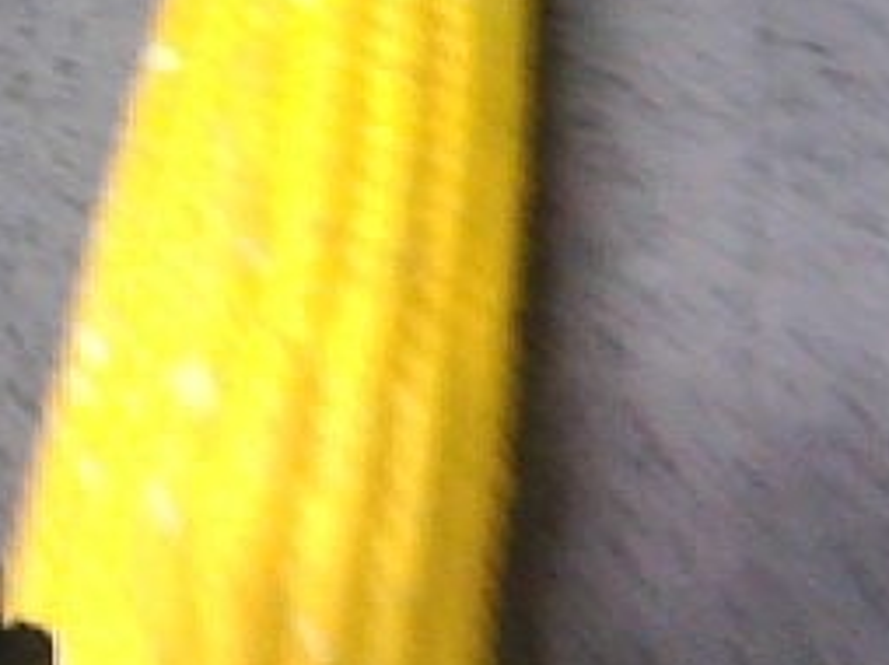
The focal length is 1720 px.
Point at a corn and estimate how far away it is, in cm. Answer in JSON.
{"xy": [260, 519], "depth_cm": 17.2}
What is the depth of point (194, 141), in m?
0.192
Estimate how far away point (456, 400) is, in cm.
18.8
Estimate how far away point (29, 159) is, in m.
0.243
